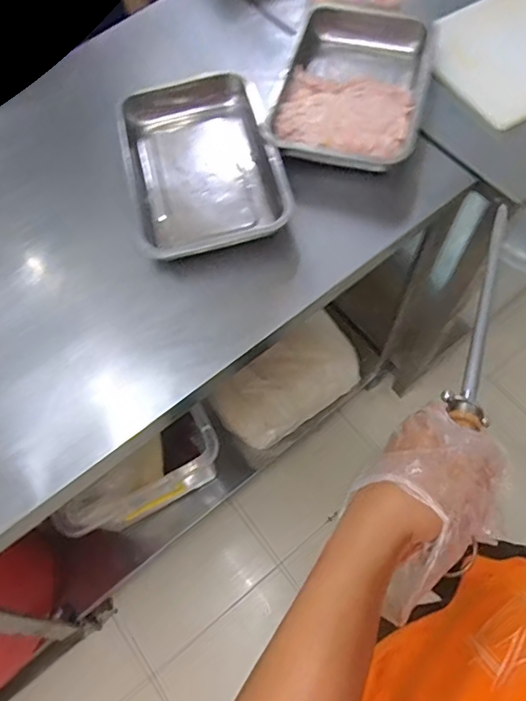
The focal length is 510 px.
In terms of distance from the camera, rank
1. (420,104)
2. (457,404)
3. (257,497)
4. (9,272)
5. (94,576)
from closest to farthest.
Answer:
(457,404)
(420,104)
(9,272)
(94,576)
(257,497)

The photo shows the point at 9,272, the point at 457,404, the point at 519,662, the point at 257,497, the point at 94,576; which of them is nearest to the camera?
the point at 519,662

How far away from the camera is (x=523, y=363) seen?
1531 mm

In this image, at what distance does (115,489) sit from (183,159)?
2.231ft

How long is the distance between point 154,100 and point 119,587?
1134 mm

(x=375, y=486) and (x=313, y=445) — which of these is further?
(x=313, y=445)

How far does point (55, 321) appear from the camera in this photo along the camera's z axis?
99.1 centimetres

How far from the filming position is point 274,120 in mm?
737

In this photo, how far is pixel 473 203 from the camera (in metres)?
0.77

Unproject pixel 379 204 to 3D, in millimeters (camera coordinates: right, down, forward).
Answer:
(170, -214, 742)

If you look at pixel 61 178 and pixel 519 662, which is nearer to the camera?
pixel 519 662

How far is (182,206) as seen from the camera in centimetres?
73.3

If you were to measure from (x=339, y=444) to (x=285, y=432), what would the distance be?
0.989 ft

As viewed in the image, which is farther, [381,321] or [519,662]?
[381,321]

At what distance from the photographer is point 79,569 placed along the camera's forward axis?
123.7 cm

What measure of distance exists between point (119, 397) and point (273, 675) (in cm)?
82.4

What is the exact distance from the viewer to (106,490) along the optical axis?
1.05 metres

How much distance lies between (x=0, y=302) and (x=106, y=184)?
30.8cm

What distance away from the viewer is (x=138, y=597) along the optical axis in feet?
4.29

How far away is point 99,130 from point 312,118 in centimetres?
46.9

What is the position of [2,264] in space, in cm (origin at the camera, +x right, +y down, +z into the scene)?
(-48.5, -15.9, 94.4)

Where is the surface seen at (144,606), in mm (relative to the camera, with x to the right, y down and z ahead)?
(-305, 660, 1309)

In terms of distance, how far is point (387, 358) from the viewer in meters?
1.33
